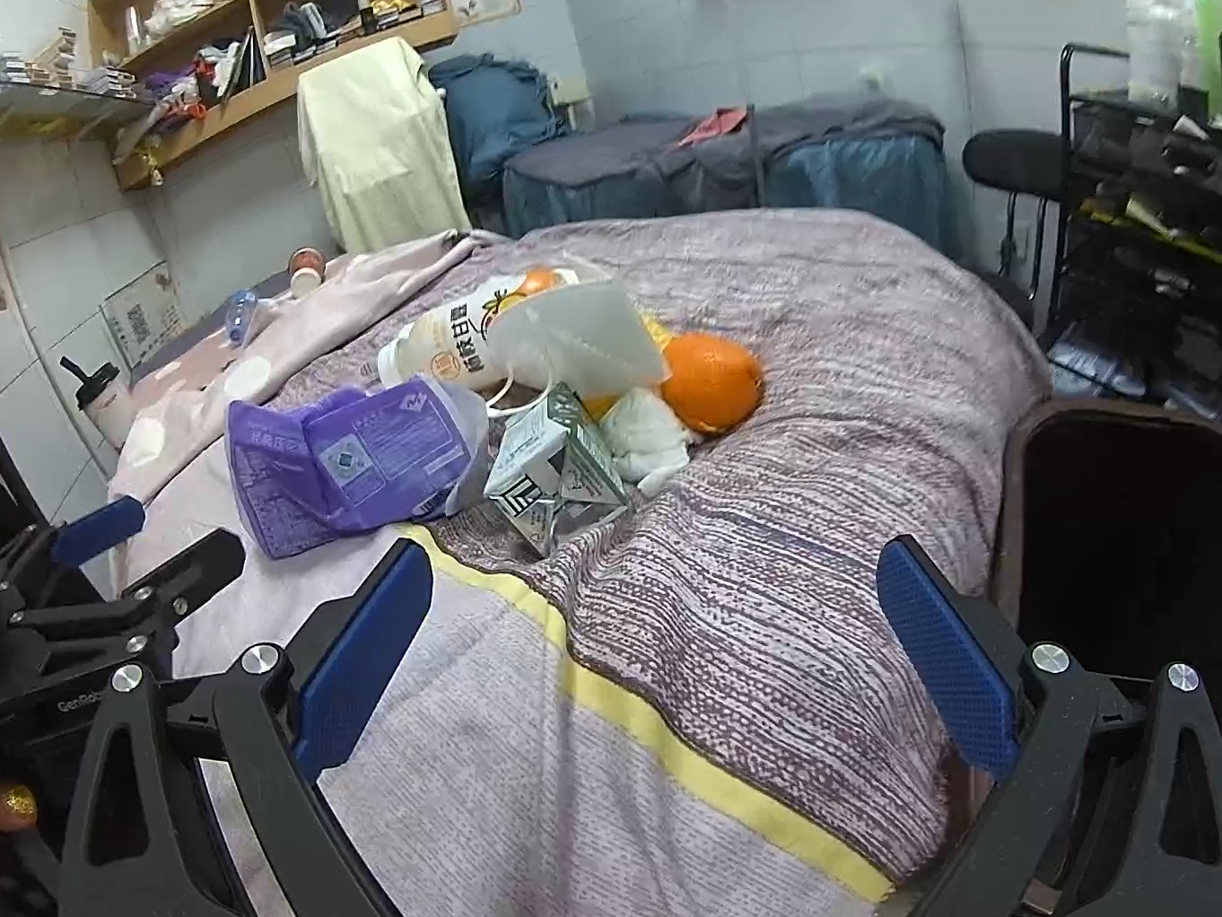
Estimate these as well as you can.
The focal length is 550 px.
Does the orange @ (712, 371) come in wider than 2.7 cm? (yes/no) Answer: yes
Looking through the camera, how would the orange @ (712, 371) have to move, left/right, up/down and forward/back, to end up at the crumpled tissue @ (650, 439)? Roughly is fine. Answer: 3 cm to the left, 4 cm down, 0 cm back
